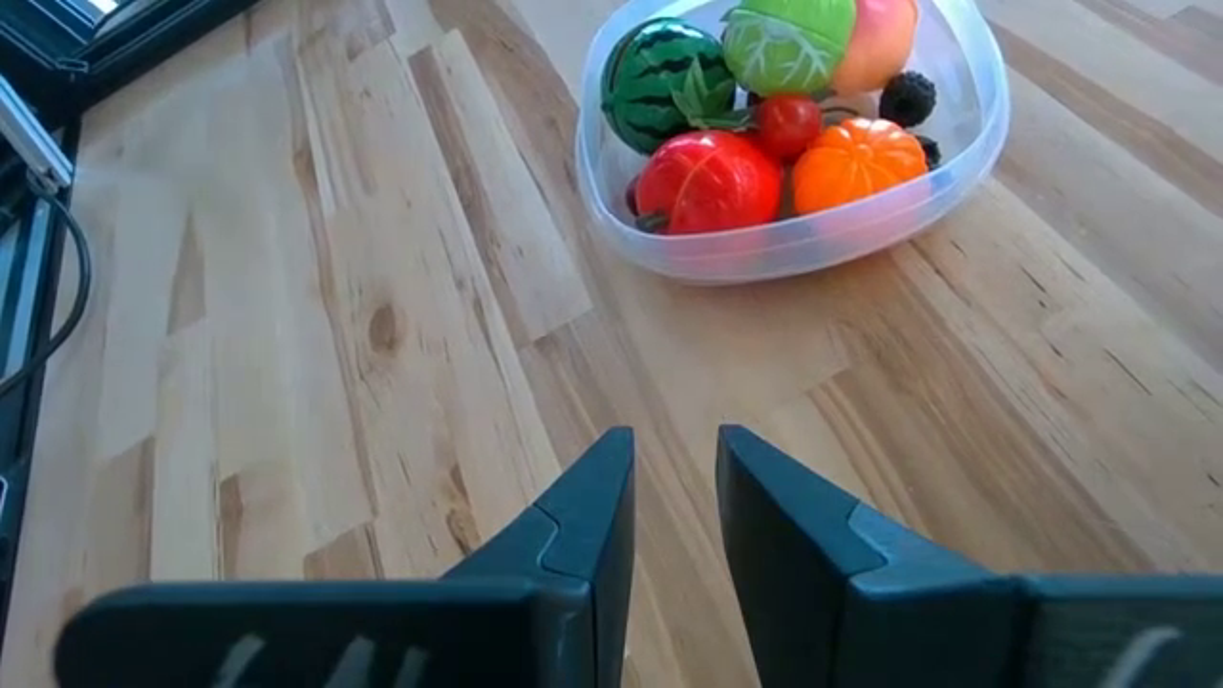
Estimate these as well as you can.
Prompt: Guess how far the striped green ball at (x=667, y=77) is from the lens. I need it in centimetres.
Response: Around 27.5 centimetres.

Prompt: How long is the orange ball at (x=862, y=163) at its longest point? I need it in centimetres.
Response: Somewhere around 5.2 centimetres.

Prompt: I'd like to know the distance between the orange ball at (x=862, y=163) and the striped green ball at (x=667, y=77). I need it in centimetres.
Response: Roughly 9.3 centimetres.

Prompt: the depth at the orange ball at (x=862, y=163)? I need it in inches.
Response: That's 10.0 inches.

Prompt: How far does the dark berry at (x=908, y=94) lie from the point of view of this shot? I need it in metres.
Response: I'd say 0.276 metres.

